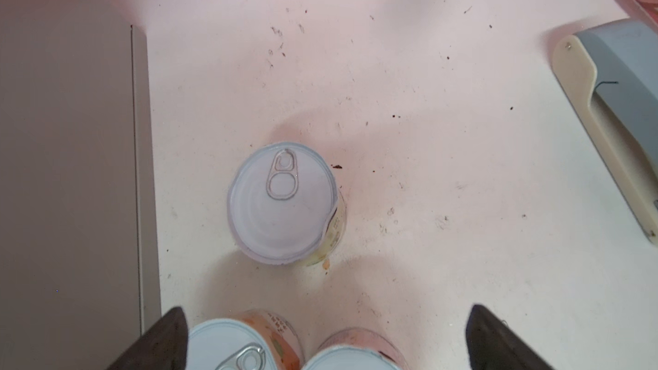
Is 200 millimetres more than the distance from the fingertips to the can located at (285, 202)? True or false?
true
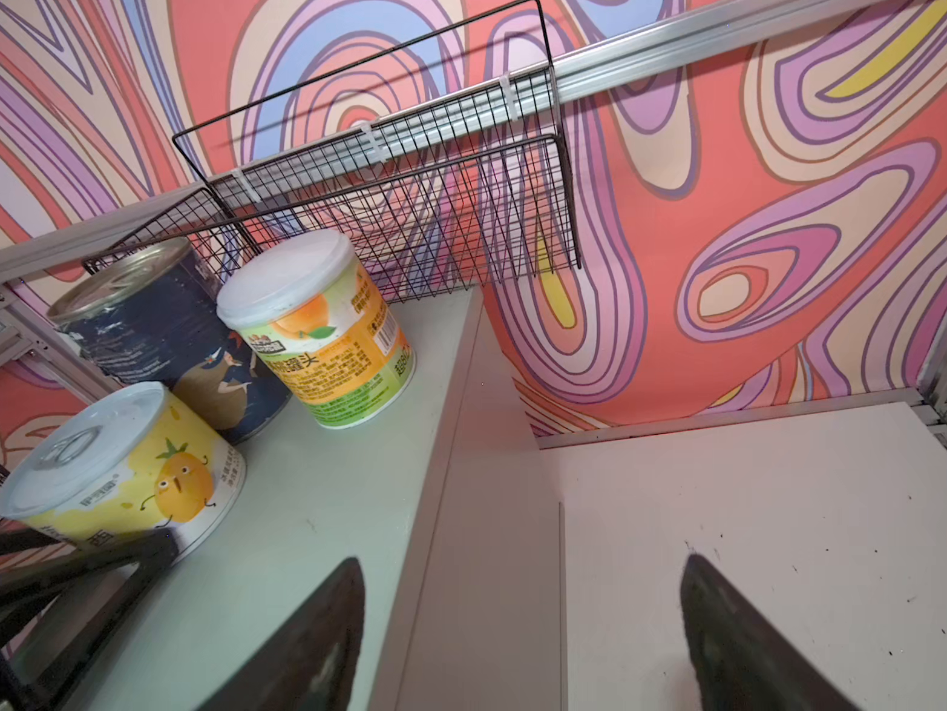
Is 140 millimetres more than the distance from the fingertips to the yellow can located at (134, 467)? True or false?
false
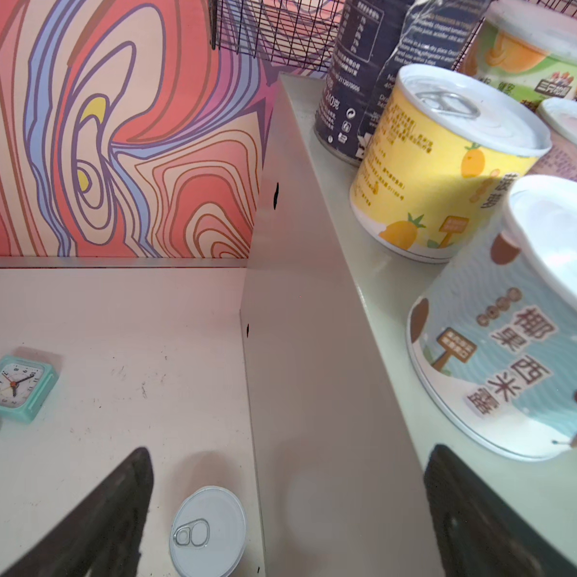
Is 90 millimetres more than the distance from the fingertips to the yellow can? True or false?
false
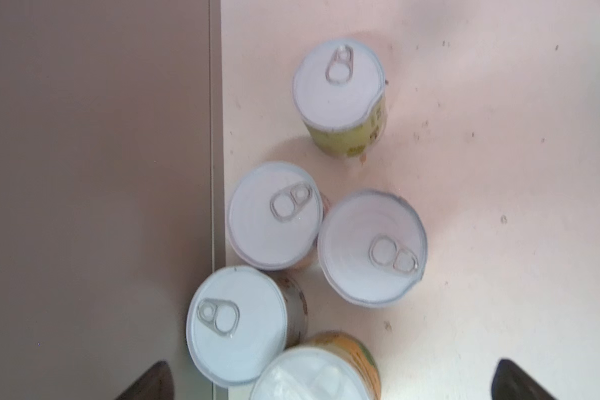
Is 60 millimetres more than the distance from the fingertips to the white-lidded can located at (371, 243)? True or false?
false
